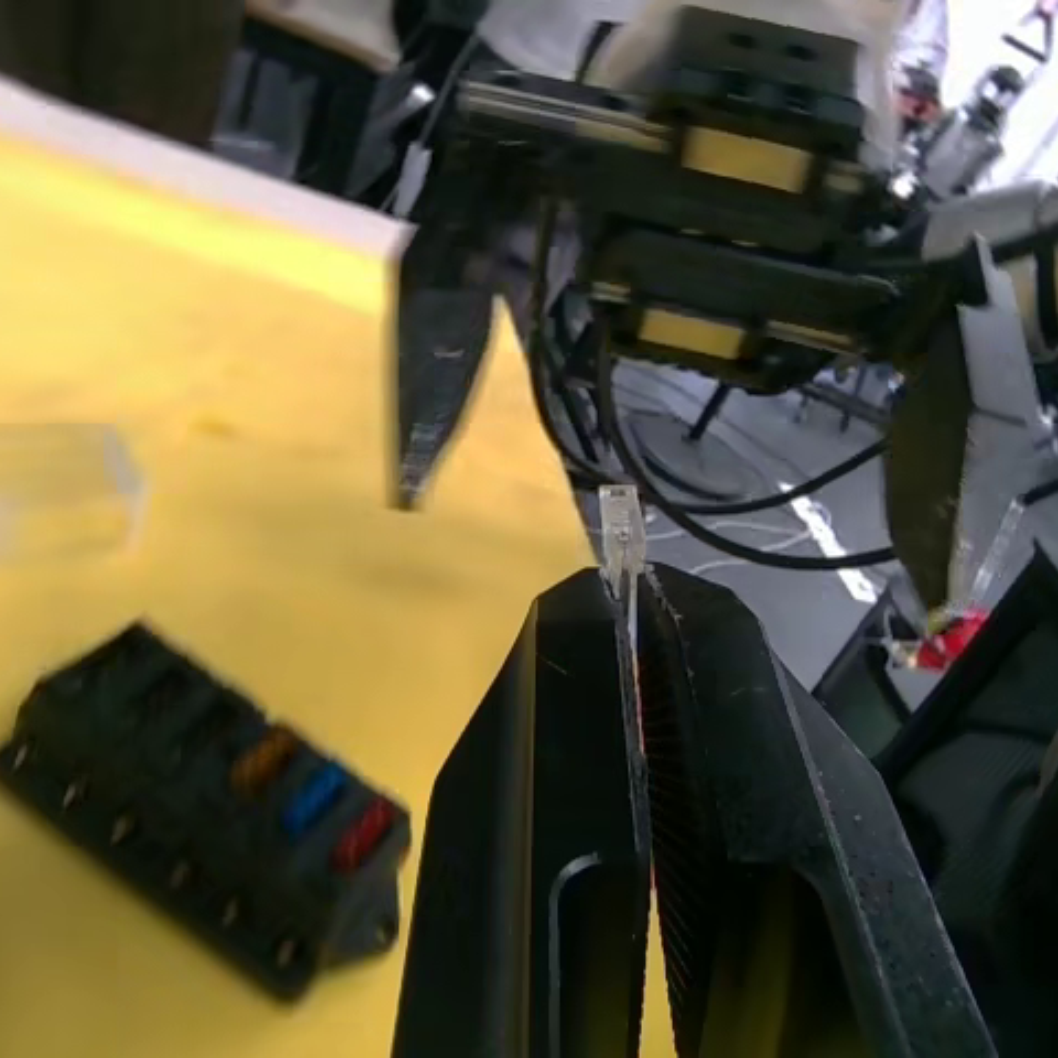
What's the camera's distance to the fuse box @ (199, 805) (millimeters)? Approximately 184 mm.
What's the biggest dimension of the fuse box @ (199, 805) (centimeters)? It measures roughly 9.9 cm.
